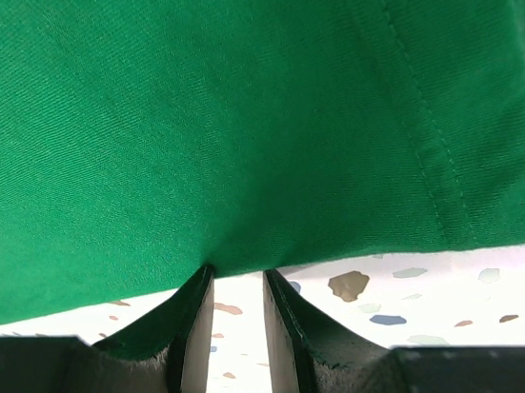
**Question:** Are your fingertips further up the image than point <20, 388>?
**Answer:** Yes.

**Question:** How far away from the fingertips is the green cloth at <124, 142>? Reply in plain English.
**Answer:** The distance from the fingertips to the green cloth at <124, 142> is 7.3 cm.

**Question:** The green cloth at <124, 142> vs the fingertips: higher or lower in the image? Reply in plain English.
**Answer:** The green cloth at <124, 142> is higher in the image.

